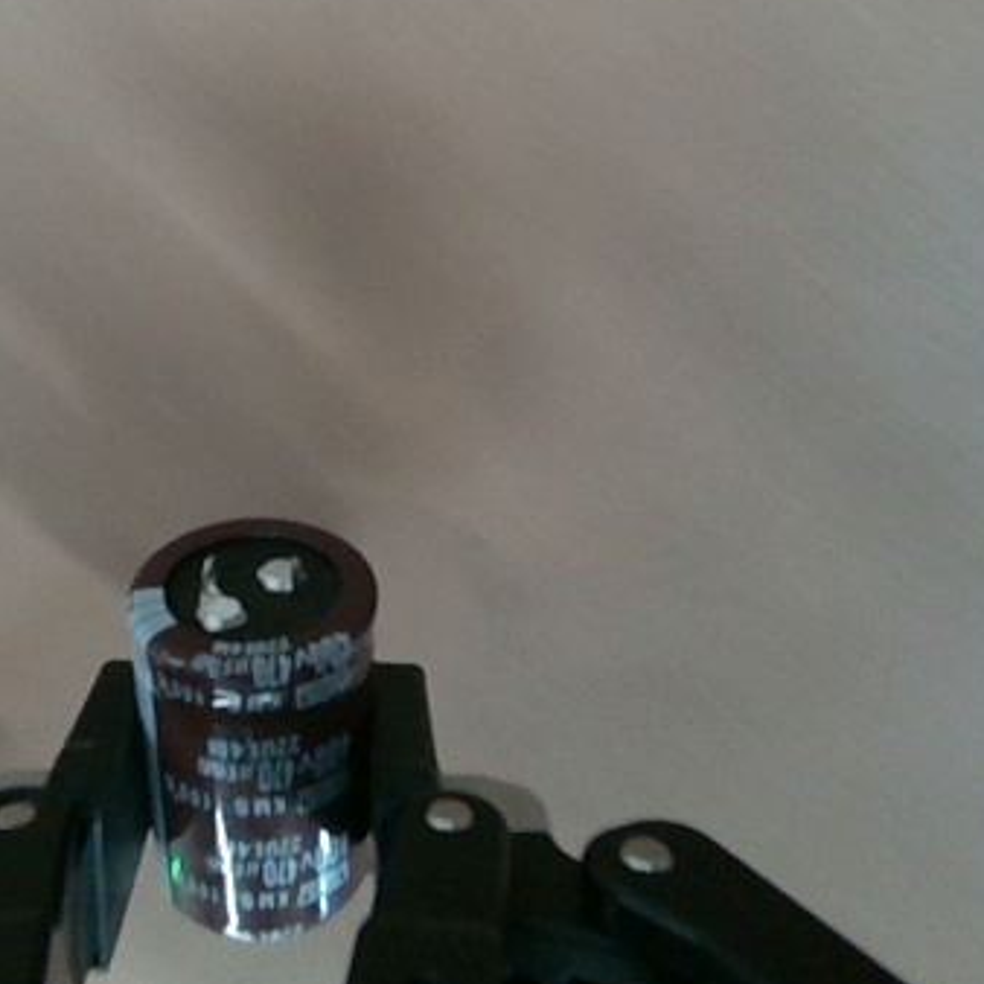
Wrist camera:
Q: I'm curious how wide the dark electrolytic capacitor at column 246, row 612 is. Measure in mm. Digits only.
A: 25
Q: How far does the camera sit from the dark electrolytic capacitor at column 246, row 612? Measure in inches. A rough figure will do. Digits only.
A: 5
